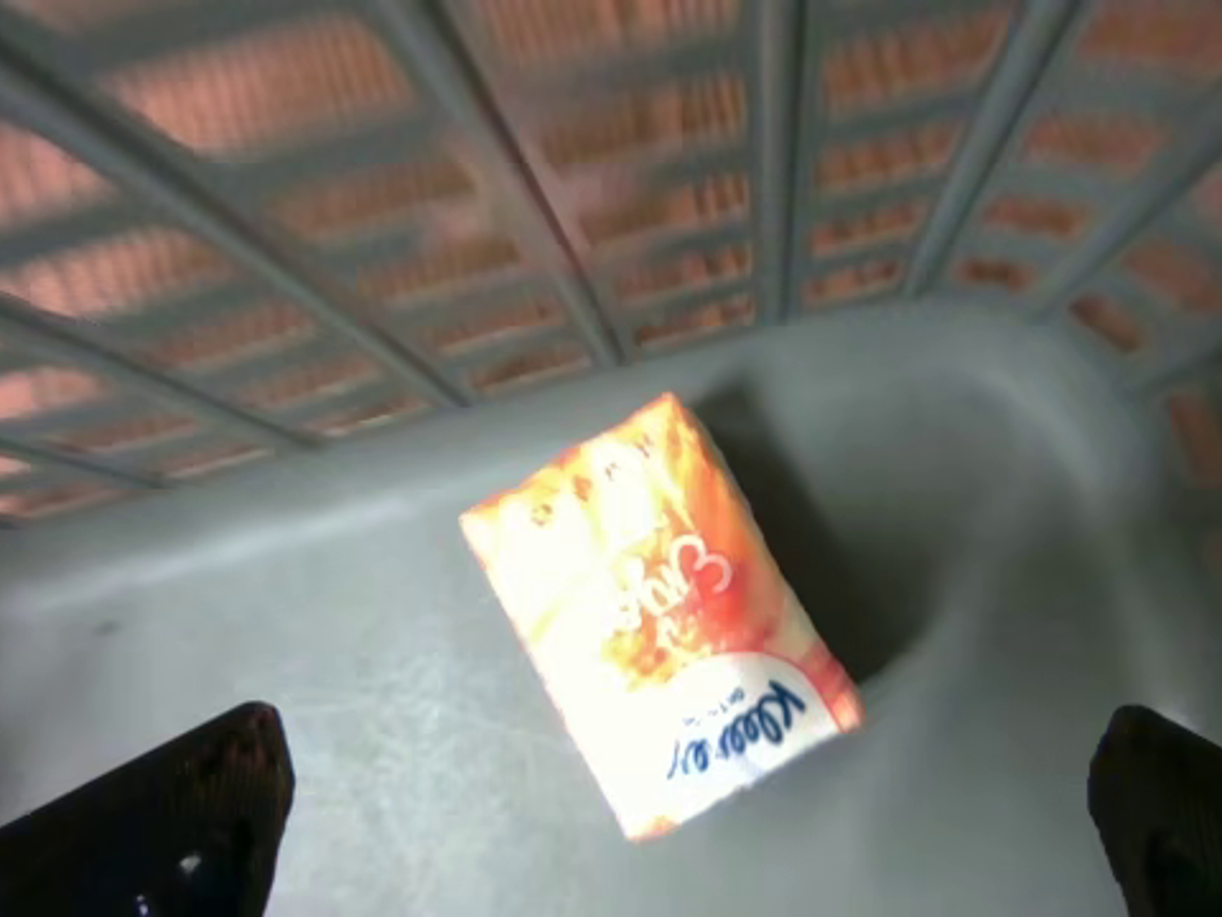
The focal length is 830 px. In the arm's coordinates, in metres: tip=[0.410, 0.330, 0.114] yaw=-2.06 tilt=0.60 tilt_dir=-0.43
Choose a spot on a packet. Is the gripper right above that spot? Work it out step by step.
Packet: pixel (696, 678)
Where the gripper would land: (695, 685)
Error right in the image ≈ 0.000 m
Error up in the image ≈ 0.001 m
Image right, in the arm's axes = (cos(yaw), sin(yaw)) = (cos(-2.06), sin(-2.06)) = (-0.470, -0.883)
Image up, in the arm's axes = (-sin(yaw), cos(yaw)) = (0.883, -0.470)
Move = error right * image right + error up * image up = 0.000 * (-0.470, -0.883) + 0.001 * (0.883, -0.470) = (0.001, 0.000) m
Goal = tip + move = (0.410, 0.330) + (0.001, 0.000) = (0.411, 0.330) m
Length of the move = sqrt(0.001^2 + 0.000^2) = 0.001 m
Lined up (within 0.02 m)? 0.001 < 0.02, so yes
